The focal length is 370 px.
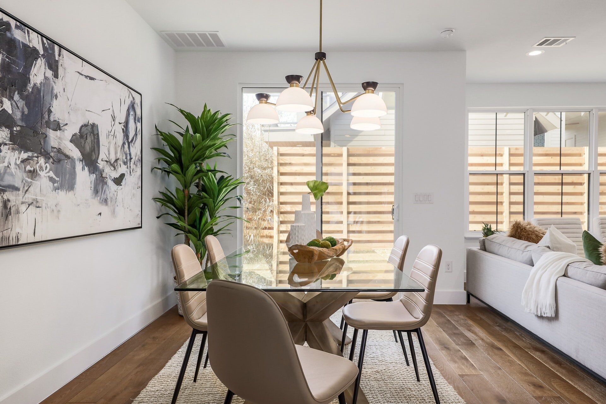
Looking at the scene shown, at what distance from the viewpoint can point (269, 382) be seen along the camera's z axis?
1138 millimetres

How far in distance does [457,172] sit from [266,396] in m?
3.41

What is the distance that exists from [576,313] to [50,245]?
3.11 meters

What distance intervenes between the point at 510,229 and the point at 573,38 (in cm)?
190

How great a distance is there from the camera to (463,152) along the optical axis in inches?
155

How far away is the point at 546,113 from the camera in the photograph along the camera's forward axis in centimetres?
511

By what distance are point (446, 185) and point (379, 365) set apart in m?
2.23

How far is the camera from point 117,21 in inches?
109

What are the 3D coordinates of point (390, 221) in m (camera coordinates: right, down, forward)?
(0.96, 0.21, 4.07)

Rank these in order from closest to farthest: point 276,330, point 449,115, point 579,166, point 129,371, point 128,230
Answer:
point 276,330
point 129,371
point 128,230
point 449,115
point 579,166

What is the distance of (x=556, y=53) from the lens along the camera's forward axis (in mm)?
3932

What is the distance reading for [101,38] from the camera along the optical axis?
2.57m

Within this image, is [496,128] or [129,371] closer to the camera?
[129,371]

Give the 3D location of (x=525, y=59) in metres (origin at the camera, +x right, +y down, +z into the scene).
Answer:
(2.44, -1.56, 4.10)

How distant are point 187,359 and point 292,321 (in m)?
0.56

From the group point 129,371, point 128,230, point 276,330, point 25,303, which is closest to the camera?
point 276,330

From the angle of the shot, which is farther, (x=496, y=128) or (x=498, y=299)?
(x=496, y=128)

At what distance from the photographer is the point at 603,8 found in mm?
2945

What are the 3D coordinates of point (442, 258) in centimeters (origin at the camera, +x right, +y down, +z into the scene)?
(147, 60, 395)

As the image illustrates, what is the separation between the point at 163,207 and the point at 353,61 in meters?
2.45

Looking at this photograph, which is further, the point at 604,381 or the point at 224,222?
the point at 224,222

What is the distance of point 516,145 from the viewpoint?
511cm

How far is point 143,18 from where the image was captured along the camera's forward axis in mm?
3191
